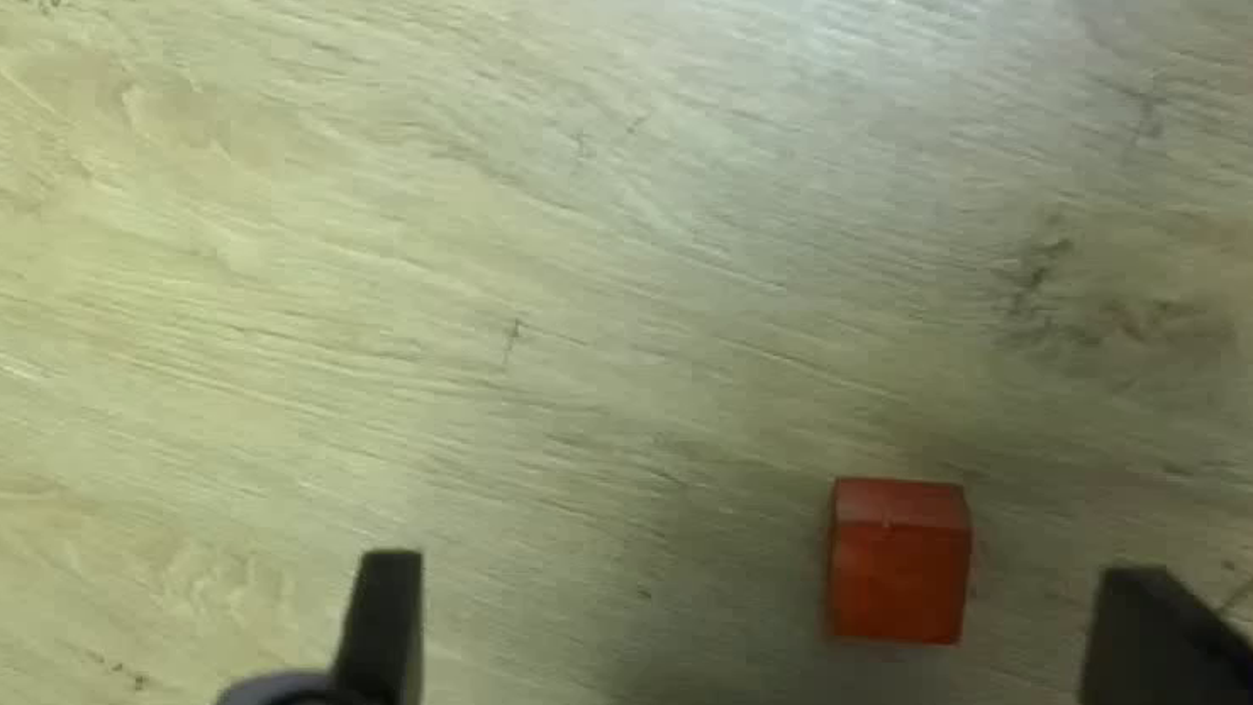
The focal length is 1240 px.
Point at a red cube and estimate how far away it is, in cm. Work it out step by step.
Pixel: (899, 543)
Edges: (894, 641), (904, 482)
Span in pixels = √((904 - 894)² + (641 - 482)²) = 159 px
True span ≈ 5.0 cm
Distance from the camera = focal length · true span / span in pixels = 1240 · 5.0 / 159 = 39.0 cm
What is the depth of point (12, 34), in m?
0.423
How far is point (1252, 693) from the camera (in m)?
0.126
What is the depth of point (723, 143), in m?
0.377
